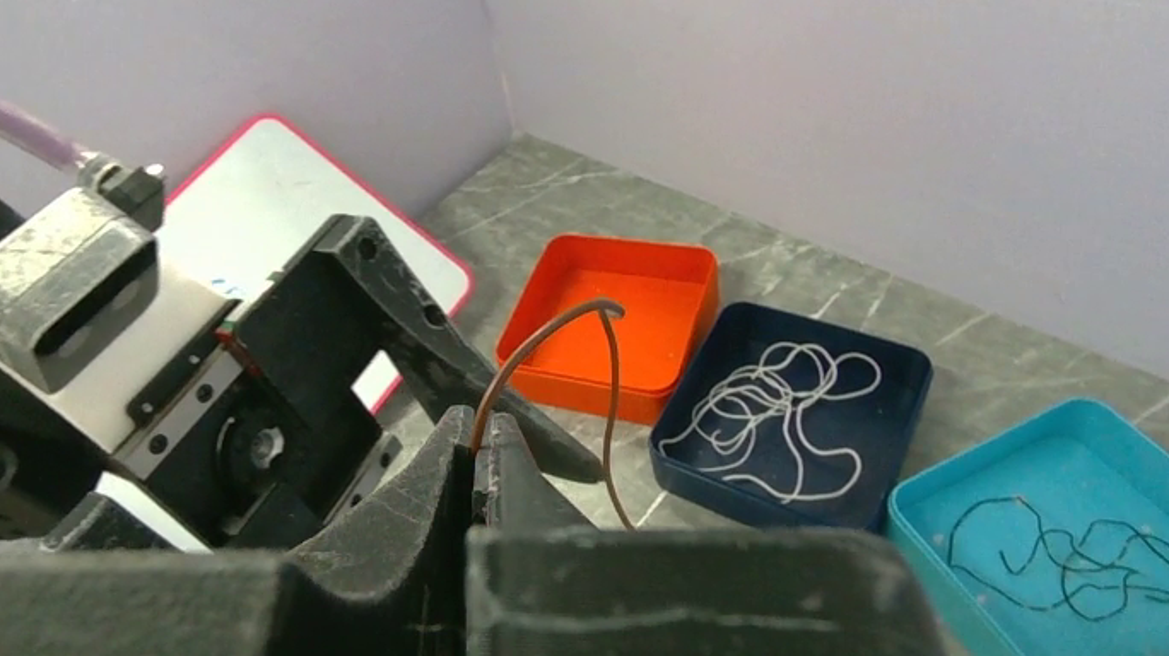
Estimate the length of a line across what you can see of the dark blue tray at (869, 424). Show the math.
True size ≈ 19.1 cm
Edges: (678, 387), (903, 459)
Size in pixels = √((903 − 678)² + (459 − 387)²) = 236 px
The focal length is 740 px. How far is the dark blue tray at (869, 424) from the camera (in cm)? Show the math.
Depth = focal length × true size / size in pixels = 740 × 19.1 / 236 = 59.9 cm
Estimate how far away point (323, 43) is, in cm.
82.1
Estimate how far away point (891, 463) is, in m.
0.606
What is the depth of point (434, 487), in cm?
10.0
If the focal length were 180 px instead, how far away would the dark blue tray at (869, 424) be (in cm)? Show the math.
Depth = focal length × true size / size in pixels = 180 × 19.1 / 236 = 14.6 cm
